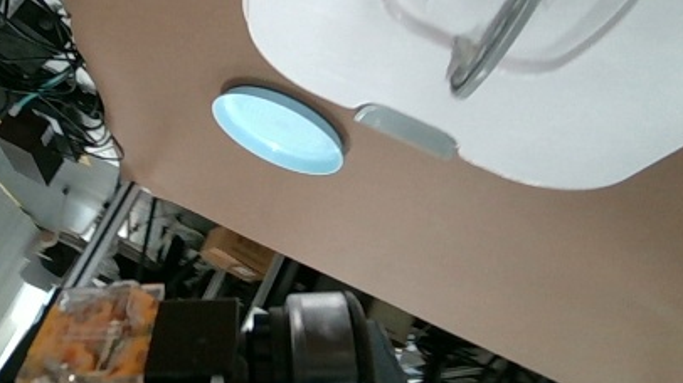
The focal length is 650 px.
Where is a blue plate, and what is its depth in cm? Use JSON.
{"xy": [266, 121], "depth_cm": 86.8}
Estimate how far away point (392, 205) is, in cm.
93.1
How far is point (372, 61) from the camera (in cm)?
37.1
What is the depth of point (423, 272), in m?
1.119
